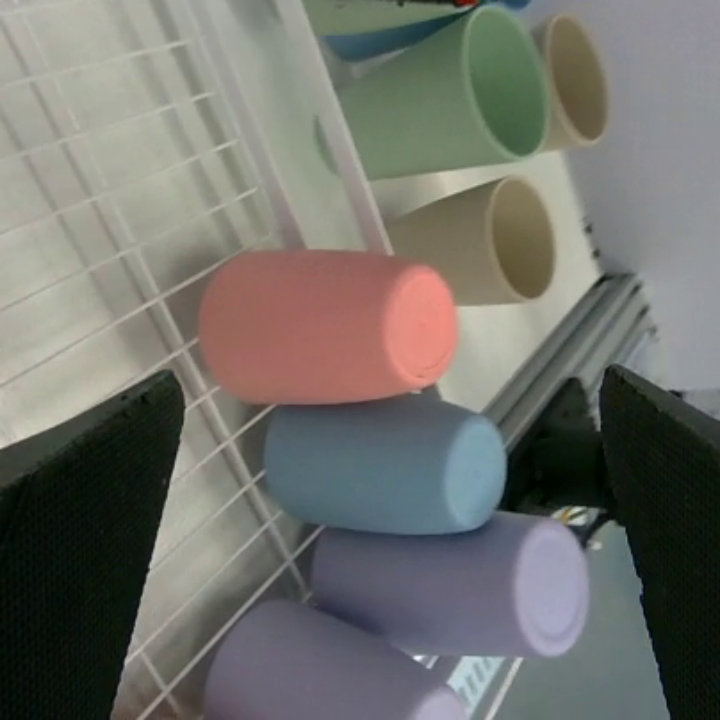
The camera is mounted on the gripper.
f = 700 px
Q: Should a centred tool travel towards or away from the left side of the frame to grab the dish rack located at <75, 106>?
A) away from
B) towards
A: B) towards
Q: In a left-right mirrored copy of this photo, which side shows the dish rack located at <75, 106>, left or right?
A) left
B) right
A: B) right
